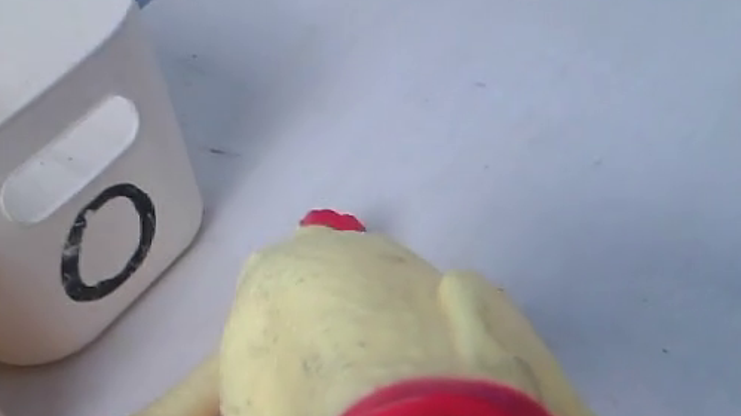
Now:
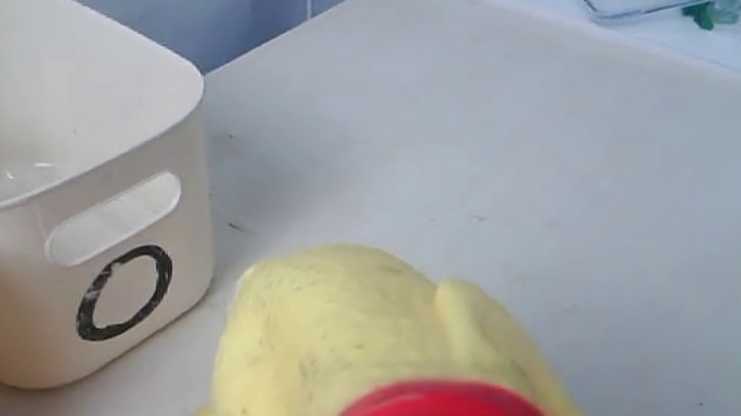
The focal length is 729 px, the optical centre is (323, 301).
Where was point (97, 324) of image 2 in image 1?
[87, 282]
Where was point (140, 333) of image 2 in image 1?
[138, 284]
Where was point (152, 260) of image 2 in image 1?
[127, 201]
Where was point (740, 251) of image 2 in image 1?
out of view
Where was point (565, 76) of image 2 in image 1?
out of view
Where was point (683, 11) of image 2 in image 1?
out of view
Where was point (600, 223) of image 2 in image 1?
[612, 58]
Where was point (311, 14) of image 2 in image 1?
out of view
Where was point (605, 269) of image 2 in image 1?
[626, 106]
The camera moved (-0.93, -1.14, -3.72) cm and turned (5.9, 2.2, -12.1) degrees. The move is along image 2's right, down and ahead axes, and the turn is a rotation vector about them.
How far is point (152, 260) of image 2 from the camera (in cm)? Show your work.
Same point in image 1: (127, 201)
Lens distortion: small
Without the rotation = (127, 201) rotated by (-5.9, -2.2, 12.1) degrees = (117, 234)
Disparity in x = 117 - 152 = -35 px
Pixels from centre = 117 - 323 = -206 px
Depth = (focal length * move right - pixels from centre * move ahead) / disparity = (729 * (-0.93) - (-206) * (-3.72)) / (-35) = (-677.97 - 766.32) / (-35) = -1444.29 / (-35) = 41.3 cm
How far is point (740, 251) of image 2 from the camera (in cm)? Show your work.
Same point in image 1: out of view, so can't triangulate
Estimated depth ~ 54.3 cm
